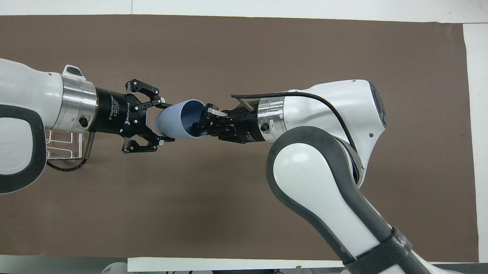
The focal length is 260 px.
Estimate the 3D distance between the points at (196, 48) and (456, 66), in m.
0.881
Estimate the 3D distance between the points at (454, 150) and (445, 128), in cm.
7.5
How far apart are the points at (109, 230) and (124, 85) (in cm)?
46.4
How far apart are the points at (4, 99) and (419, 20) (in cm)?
111.6
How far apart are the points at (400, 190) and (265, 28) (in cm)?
69.6
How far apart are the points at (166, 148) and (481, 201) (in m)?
1.036
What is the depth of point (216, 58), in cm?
87.7
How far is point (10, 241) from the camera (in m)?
0.813
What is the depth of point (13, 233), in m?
0.816
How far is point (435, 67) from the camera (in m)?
0.879
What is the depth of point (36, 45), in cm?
88.5
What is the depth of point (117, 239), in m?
0.810
